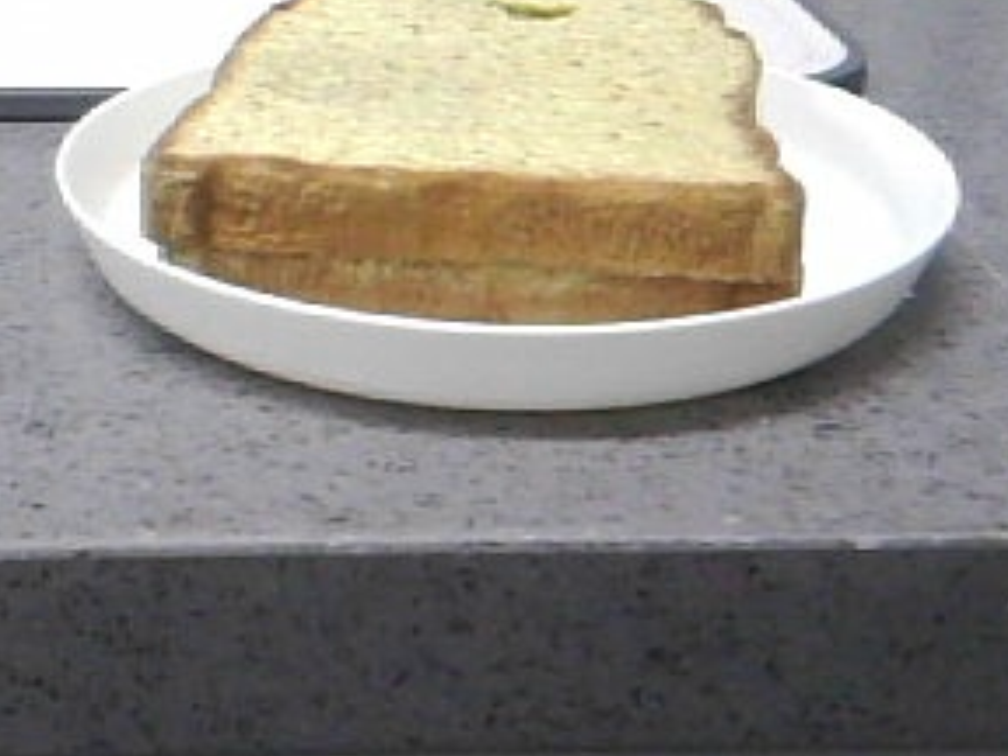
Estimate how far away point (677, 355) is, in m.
0.283
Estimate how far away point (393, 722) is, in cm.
27.4
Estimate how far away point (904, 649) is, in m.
0.271
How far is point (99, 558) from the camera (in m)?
0.262
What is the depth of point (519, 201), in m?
0.296
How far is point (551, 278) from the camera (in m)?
0.307
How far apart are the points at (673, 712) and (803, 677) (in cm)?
2.1
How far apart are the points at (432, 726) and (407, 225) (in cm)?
8.6
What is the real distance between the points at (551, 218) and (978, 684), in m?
0.102
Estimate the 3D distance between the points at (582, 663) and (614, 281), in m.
0.071
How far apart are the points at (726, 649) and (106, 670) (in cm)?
9.7
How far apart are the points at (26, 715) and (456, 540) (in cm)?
7.4
